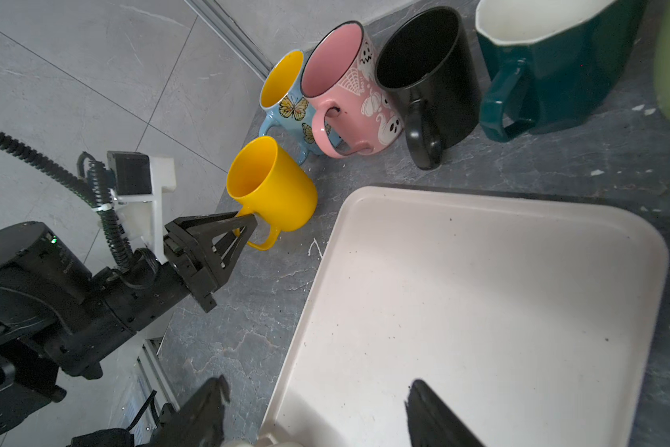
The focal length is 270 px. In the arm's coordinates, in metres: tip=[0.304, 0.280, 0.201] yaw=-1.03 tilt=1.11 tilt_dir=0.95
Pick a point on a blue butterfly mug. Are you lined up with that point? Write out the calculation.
Blue butterfly mug: pixel (288, 110)
Spot straight below the gripper: (453, 390)
Error right in the picture ≈ -0.103 m
Error up in the picture ≈ 0.307 m
Picture right, in the arm's axes = (cos(yaw), sin(yaw)) = (cos(-1.03), sin(-1.03)) = (0.515, -0.857)
Picture up, in the arm's axes = (-sin(yaw), cos(yaw)) = (0.857, 0.515)
Move = error right · picture right + error up · picture up = -0.103 · (0.515, -0.857) + 0.307 · (0.857, 0.515) = (0.210, 0.246) m
Target = tip + move = (0.304, 0.280) + (0.210, 0.246) = (0.514, 0.526) m
Distance to move = √(0.210² + 0.246²) = 0.323 m
Lined up (within 0.02 m)? 0.323 ≥ 0.02, so no
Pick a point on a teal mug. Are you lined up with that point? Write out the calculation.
Teal mug: pixel (555, 56)
Spot straight below the gripper: (453, 390)
Error right in the picture ≈ 0.125 m
Error up in the picture ≈ 0.166 m
Picture right, in the arm's axes = (cos(yaw), sin(yaw)) = (cos(-1.03), sin(-1.03)) = (0.515, -0.857)
Picture up, in the arm's axes = (-sin(yaw), cos(yaw)) = (0.857, 0.515)
Move = error right · picture right + error up · picture up = 0.125 · (0.515, -0.857) + 0.166 · (0.857, 0.515) = (0.207, -0.022) m
Target = tip + move = (0.304, 0.280) + (0.207, -0.022) = (0.511, 0.258) m
Distance to move = √(0.207² + (-0.022)²) = 0.208 m
Lined up (within 0.02 m)? 0.208 ≥ 0.02, so no
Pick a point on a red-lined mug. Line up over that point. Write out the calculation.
Red-lined mug: pixel (341, 90)
Spot straight below the gripper: (453, 390)
Error right in the picture ≈ -0.017 m
Error up in the picture ≈ 0.255 m
Picture right, in the arm's axes = (cos(yaw), sin(yaw)) = (cos(-1.03), sin(-1.03)) = (0.515, -0.857)
Picture up, in the arm's axes = (-sin(yaw), cos(yaw)) = (0.857, 0.515)
Move = error right · picture right + error up · picture up = -0.017 · (0.515, -0.857) + 0.255 · (0.857, 0.515) = (0.210, 0.146) m
Target = tip + move = (0.304, 0.280) + (0.210, 0.146) = (0.514, 0.426) m
Distance to move = √(0.210² + 0.146²) = 0.256 m
Lined up before the move (within 0.02 m)? 0.256 ≥ 0.02, so no
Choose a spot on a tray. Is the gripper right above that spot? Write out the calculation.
Tray: pixel (497, 298)
Spot straight below the gripper: (453, 390)
Error right in the picture ≈ 0.051 m
Error up in the picture ≈ 0.063 m
Picture right, in the arm's axes = (cos(yaw), sin(yaw)) = (cos(-1.03), sin(-1.03)) = (0.515, -0.857)
Picture up, in the arm's axes = (-sin(yaw), cos(yaw)) = (0.857, 0.515)
Move = error right · picture right + error up · picture up = 0.051 · (0.515, -0.857) + 0.063 · (0.857, 0.515) = (0.080, -0.011) m
Target = tip + move = (0.304, 0.280) + (0.080, -0.011) = (0.384, 0.269) m
Distance to move = √(0.080² + (-0.011)²) = 0.081 m
Lined up (within 0.02 m)? 0.081 ≥ 0.02, so no
